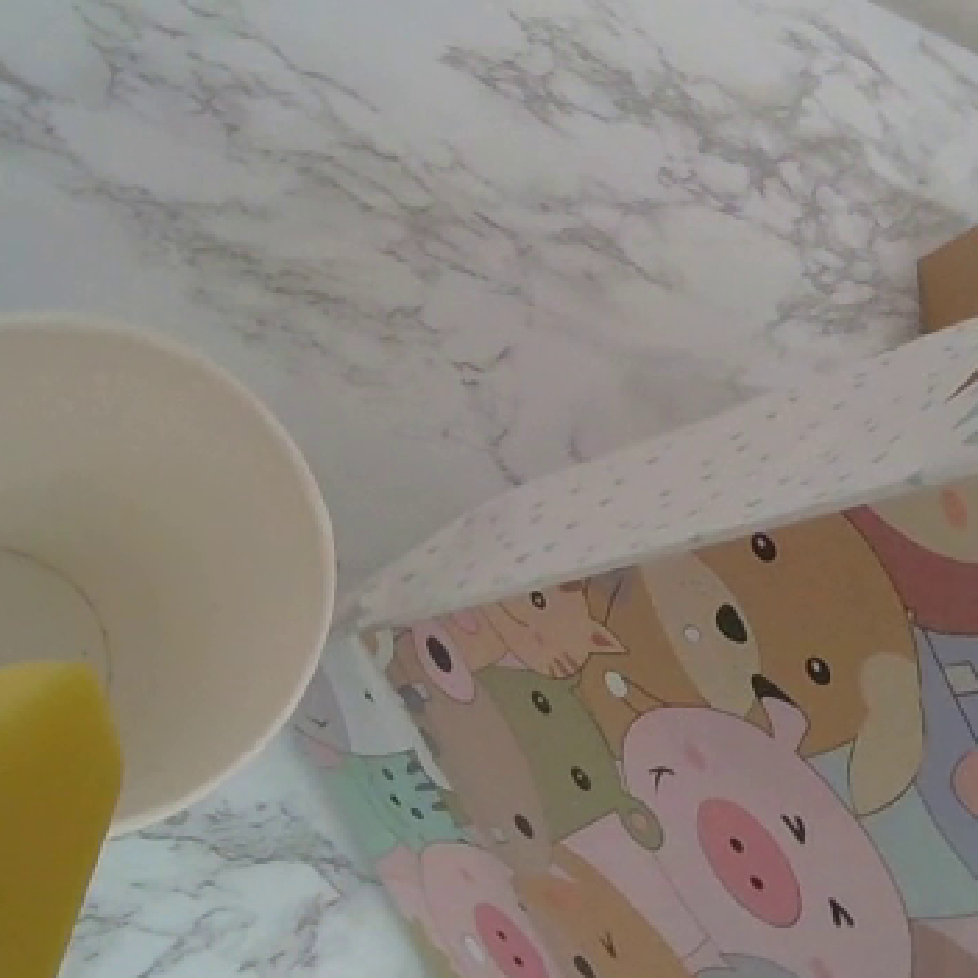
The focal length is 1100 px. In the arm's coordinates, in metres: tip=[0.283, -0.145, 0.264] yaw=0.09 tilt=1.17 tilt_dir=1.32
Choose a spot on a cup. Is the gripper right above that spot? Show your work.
Cup: at (20, 486)
Going straight down, the gripper lands at: (38, 909)
Gap right in the picture ≈ -0.040 m
Gap up in the picture ≈ 0.075 m
Picture right, in the arm's axes = (cos(yaw), sin(yaw)) = (cos(0.09), sin(0.09)) = (0.996, 0.090)
Picture up, in the arm's axes = (-sin(yaw), cos(yaw)) = (-0.090, 0.996)
Move = gap right · picture right + gap up · picture up = -0.040 · (0.996, 0.090) + 0.075 · (-0.090, 0.996) = (-0.047, 0.071) m
Target = tip + move = (0.283, -0.145) + (-0.047, 0.071) = (0.236, -0.074) m
Distance to move = √((-0.047)² + 0.071²) = 0.085 m
Lined up (within 0.02 m)? 0.085 ≥ 0.02, so no
